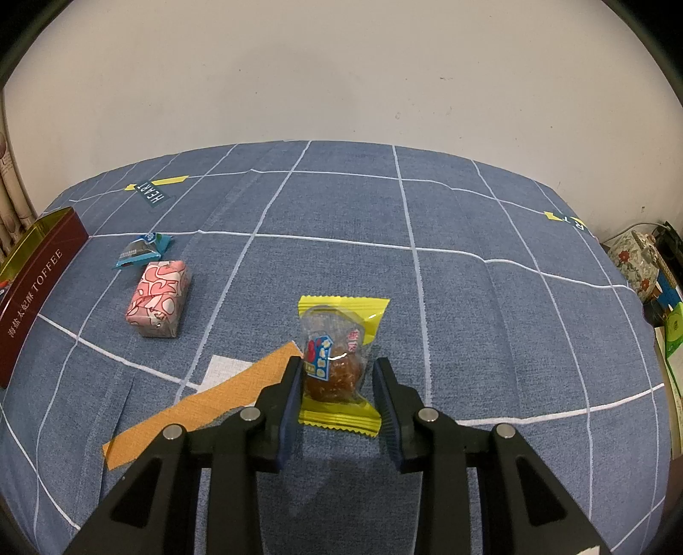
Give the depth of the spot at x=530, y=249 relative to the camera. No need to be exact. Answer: 20 cm
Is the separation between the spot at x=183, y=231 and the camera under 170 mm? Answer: no
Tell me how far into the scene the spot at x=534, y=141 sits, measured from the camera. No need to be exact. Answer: 28 cm
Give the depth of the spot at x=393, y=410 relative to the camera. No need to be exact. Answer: 8 cm
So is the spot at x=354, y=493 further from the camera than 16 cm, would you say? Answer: no
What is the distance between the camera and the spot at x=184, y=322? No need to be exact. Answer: 15 cm
